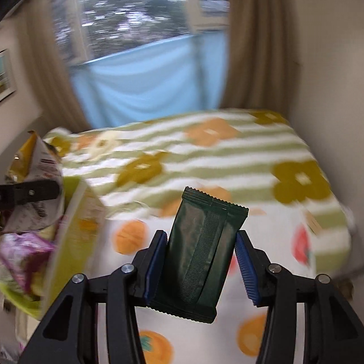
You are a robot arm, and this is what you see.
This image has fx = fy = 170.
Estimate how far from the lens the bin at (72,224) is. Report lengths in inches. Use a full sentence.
Measured from the camera, the bin at (72,224) is 10.3 in away.
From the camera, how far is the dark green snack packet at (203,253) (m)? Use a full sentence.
The depth of the dark green snack packet at (203,253) is 0.108 m.
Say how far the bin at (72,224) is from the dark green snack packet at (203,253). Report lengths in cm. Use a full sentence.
Taking depth into account, the bin at (72,224) and the dark green snack packet at (203,253) are 26.4 cm apart.
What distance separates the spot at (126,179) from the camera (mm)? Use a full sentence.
The spot at (126,179) is at a depth of 762 mm.
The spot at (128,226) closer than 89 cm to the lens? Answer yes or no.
yes
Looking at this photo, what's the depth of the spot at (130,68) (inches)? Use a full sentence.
From where the picture was taken, the spot at (130,68) is about 43.3 in away.
